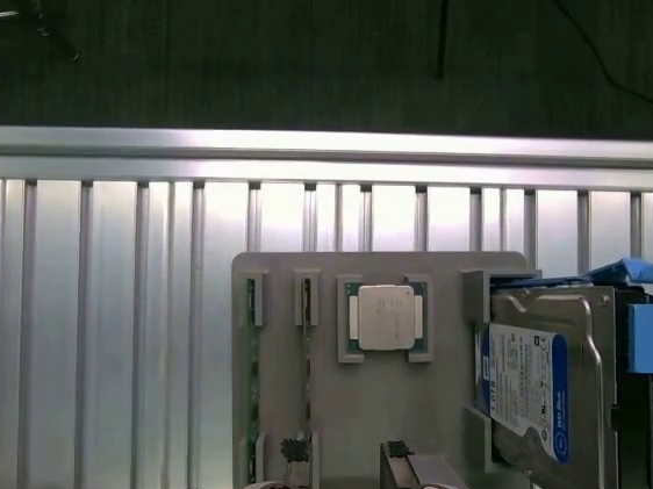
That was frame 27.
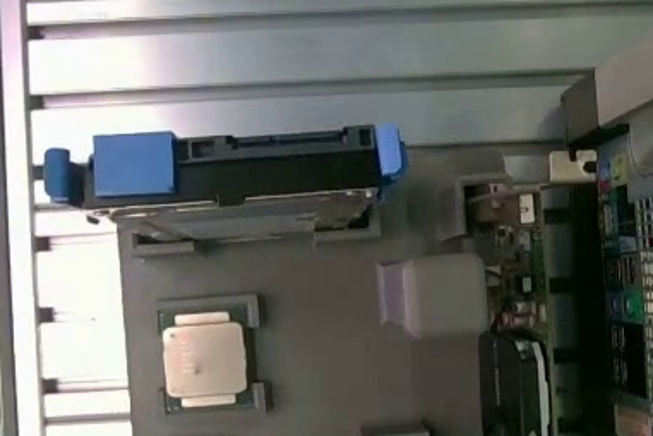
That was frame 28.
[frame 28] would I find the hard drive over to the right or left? left
